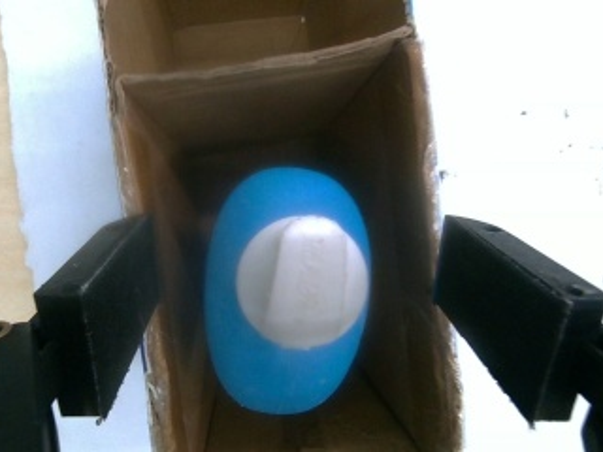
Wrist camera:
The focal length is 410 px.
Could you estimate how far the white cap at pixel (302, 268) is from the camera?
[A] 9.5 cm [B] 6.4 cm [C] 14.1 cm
[A]
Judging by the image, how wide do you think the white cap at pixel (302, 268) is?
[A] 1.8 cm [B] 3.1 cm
[B]
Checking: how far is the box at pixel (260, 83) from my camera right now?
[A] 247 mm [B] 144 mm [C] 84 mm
[B]
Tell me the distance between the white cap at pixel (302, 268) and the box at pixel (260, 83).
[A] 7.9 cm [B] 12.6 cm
[A]
